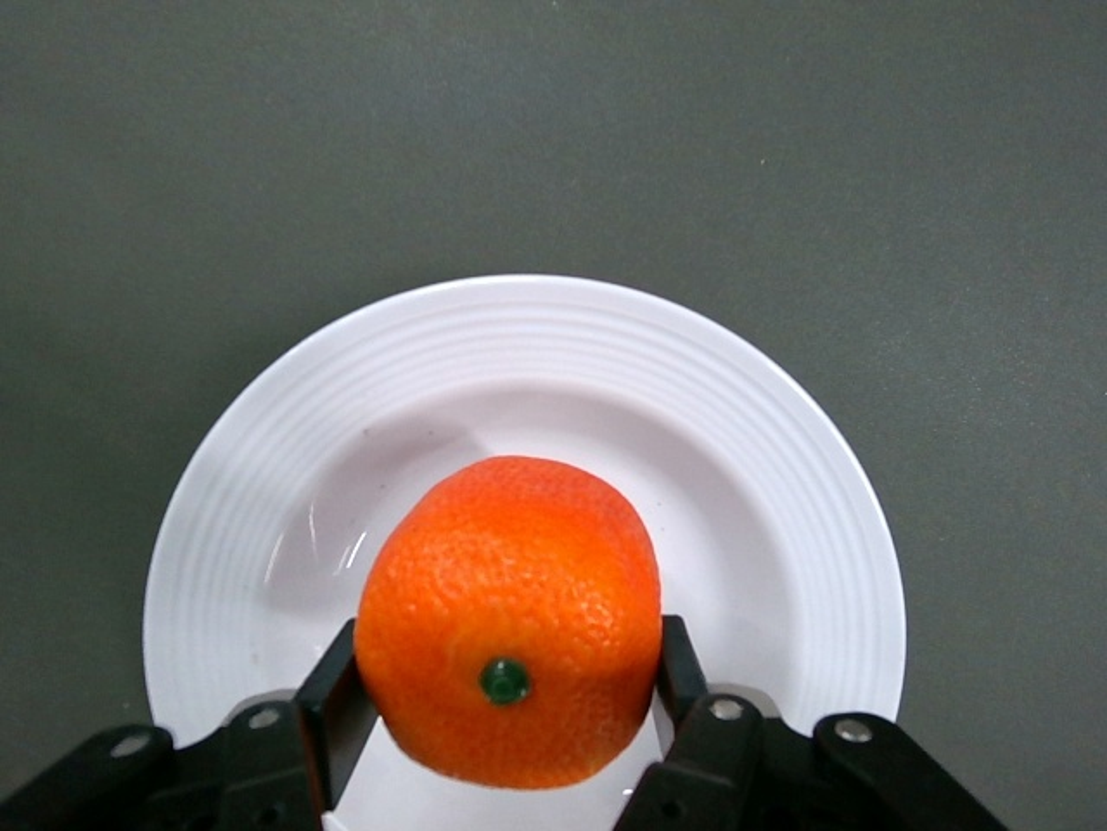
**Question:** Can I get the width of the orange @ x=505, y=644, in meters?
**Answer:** 0.059 meters

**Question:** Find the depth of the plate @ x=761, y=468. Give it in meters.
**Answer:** 0.195 meters

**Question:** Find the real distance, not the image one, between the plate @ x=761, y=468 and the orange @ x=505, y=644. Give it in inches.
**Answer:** 4.2 inches

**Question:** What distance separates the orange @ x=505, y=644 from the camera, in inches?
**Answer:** 4.7 inches

